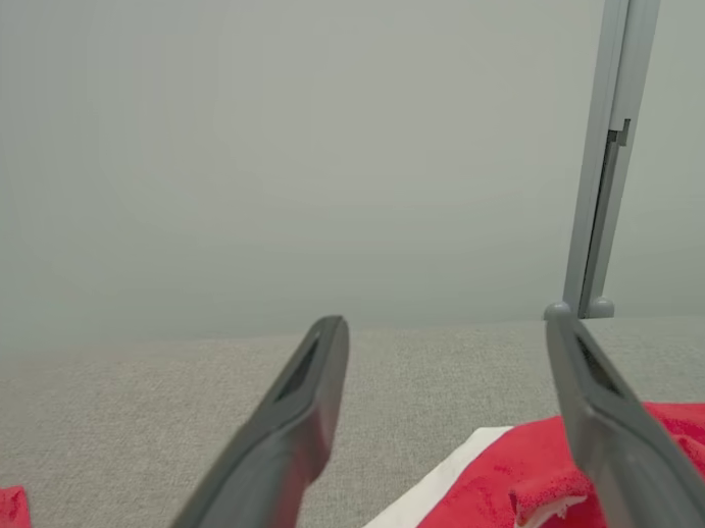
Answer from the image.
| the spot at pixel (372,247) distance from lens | 69.3 centimeters |
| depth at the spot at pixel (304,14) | 59.4 centimeters |
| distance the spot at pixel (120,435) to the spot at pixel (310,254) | 40.5 centimeters |
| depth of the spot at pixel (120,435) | 32.3 centimeters |
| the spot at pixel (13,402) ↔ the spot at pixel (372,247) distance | 42.2 centimeters |
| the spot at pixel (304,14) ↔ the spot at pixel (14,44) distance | 31.5 centimeters |
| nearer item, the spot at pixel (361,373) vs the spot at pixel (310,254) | The spot at pixel (361,373) |
